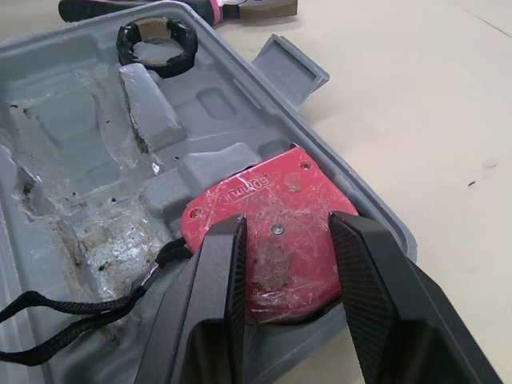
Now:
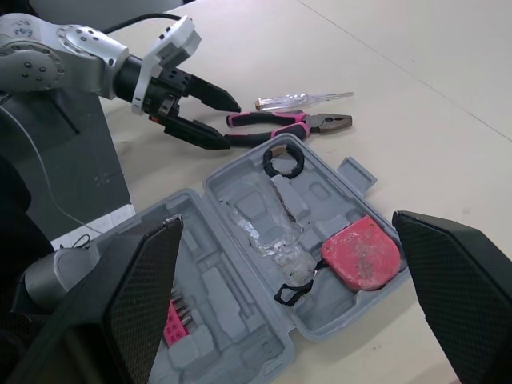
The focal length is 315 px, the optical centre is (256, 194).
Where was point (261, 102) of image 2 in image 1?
out of view
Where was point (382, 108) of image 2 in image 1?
out of view
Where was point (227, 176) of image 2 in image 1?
[42, 64]
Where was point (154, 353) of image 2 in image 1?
on the gripper
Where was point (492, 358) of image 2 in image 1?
on the gripper
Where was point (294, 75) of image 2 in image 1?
out of view
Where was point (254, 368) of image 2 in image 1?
out of view
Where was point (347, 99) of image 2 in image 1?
out of view
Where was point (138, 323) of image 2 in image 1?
on the gripper
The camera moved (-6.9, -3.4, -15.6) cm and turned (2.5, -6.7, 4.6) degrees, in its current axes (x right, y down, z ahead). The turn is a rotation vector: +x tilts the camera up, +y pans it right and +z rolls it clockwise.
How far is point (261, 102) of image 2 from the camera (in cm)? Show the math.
Match in image 1: out of view, so can't triangulate
Depth by eye: about 40.5 cm
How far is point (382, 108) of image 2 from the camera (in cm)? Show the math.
Match in image 1: out of view, so can't triangulate
Depth by eye: about 37.2 cm
